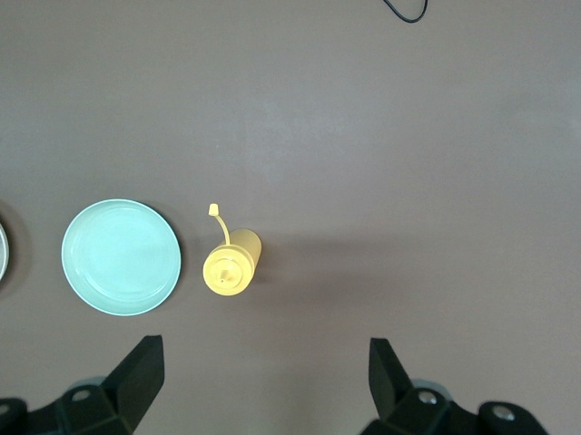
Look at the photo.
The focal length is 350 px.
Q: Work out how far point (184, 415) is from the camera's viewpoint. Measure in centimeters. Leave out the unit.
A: 63.8
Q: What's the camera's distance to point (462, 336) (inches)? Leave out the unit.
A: 24.3
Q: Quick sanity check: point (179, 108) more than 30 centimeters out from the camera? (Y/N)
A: Y.
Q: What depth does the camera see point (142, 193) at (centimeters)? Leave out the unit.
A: 59.0
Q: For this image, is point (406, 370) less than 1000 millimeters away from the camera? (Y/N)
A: Y.
